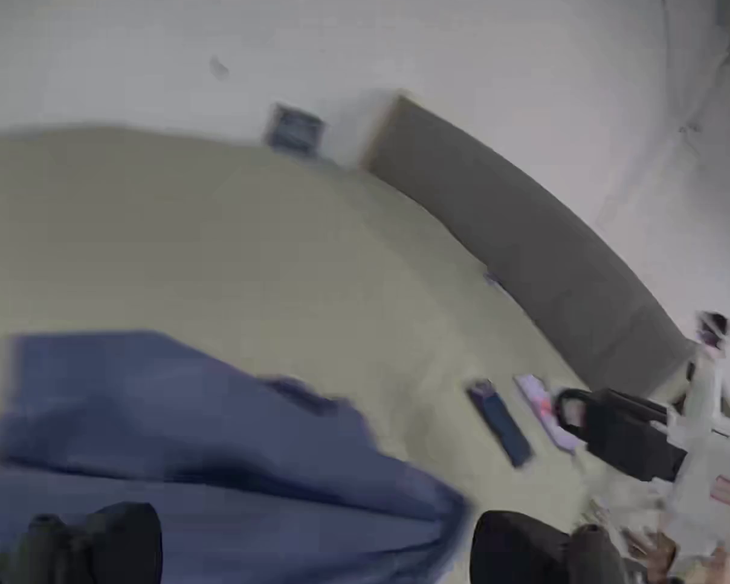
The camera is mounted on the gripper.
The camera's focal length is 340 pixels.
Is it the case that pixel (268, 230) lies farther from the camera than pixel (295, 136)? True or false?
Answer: false
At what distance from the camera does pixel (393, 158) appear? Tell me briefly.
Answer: Close to 112.4 cm.
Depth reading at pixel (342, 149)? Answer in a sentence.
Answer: It's 120.3 cm away.
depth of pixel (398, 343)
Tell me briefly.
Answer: 47.0 cm.
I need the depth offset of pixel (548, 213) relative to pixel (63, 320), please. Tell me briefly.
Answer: 56.8 cm farther.
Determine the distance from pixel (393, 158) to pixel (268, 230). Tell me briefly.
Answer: Around 74.0 cm.
